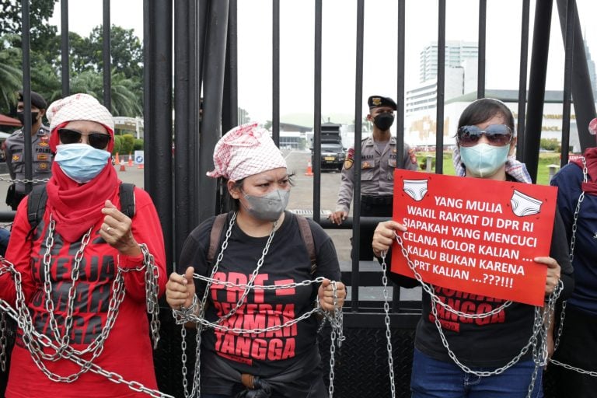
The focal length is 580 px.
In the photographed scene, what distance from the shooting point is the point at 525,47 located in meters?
2.95

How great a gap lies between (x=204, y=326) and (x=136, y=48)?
268 feet

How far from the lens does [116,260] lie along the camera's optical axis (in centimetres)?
229

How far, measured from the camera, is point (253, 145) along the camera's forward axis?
2283 millimetres

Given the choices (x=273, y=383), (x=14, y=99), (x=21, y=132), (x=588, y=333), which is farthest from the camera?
(x=14, y=99)

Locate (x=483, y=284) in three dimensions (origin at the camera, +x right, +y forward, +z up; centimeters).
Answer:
(72, 227, -34)

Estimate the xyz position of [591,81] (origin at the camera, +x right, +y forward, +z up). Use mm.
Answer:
(1881, 3719, 757)

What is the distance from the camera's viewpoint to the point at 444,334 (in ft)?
7.70

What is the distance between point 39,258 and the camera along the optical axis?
2.29m

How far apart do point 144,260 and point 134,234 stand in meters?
0.14

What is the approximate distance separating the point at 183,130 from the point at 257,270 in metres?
1.08

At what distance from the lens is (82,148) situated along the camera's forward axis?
7.72 ft

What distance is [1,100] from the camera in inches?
1561

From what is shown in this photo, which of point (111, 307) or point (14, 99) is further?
point (14, 99)

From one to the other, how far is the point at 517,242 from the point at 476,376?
1.81ft

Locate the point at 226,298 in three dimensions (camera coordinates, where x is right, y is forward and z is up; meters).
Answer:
(-0.28, 2.21, -0.38)

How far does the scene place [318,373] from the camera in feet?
7.62

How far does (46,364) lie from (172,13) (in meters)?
1.79

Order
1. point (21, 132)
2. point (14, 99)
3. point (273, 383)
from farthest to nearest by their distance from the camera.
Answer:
point (14, 99), point (21, 132), point (273, 383)

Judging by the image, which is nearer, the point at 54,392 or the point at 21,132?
the point at 54,392

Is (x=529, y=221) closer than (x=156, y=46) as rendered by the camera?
Yes

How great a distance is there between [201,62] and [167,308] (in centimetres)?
140

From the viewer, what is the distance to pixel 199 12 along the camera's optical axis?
10.4 feet
